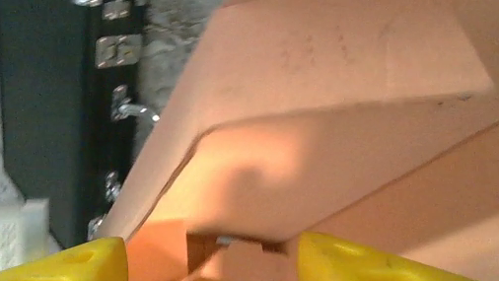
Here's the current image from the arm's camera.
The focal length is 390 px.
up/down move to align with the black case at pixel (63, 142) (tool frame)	Down by 11.0 cm
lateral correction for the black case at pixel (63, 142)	Left by 13.6 cm
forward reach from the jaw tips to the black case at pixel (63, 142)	24.4 cm
